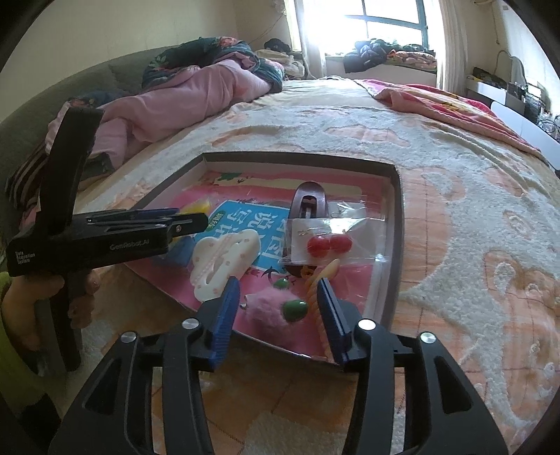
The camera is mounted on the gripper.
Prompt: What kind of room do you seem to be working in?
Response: A bedroom

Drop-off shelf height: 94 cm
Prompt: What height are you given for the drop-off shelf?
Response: The drop-off shelf height is 94 cm.

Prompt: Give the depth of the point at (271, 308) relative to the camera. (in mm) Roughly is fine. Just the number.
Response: 121

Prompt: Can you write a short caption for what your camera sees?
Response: Two black grippers reach around an open box of assorted small items on a patterned bedspread.

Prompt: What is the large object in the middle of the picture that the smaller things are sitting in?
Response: It is an open, dark-rimmed box or tray with a pink bottom.

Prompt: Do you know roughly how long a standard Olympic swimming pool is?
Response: 50 metres

